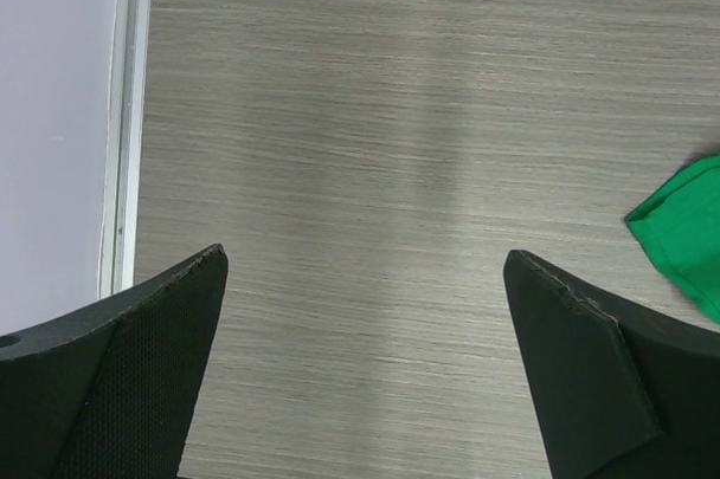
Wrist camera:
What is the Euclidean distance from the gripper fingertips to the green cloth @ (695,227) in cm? 27.1
